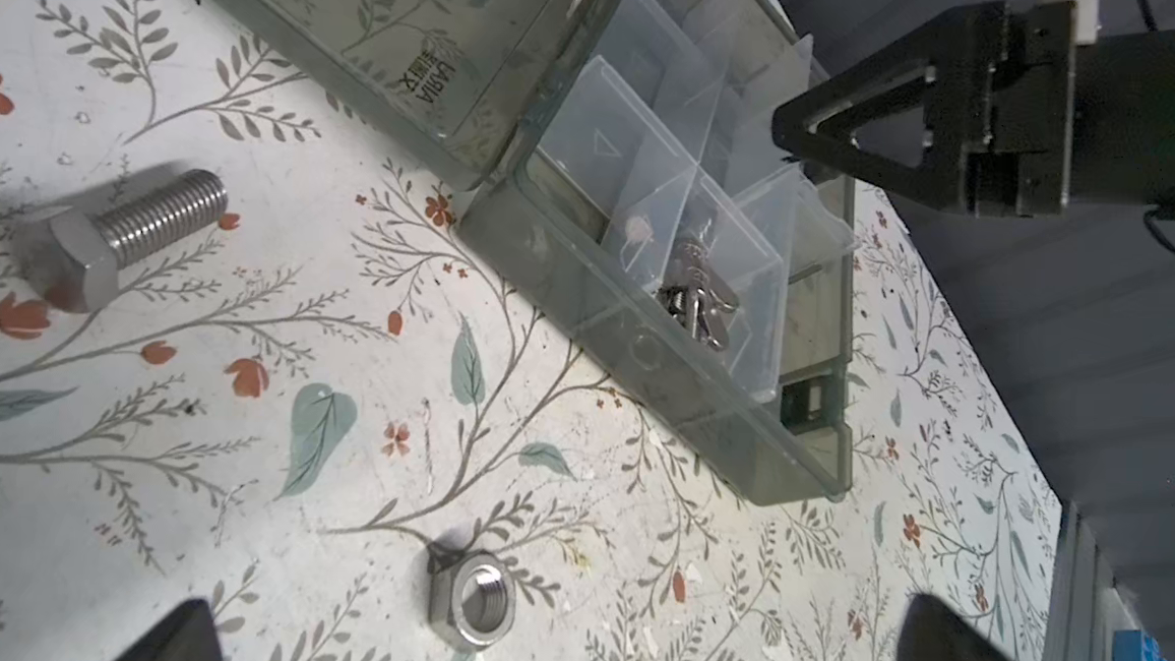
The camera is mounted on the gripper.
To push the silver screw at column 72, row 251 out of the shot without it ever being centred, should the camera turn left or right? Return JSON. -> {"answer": "right"}
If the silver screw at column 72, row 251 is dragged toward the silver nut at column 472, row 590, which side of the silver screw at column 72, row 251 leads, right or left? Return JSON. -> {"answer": "right"}
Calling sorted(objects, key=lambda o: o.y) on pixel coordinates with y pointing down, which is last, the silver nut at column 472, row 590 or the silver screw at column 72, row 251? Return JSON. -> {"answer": "the silver nut"}
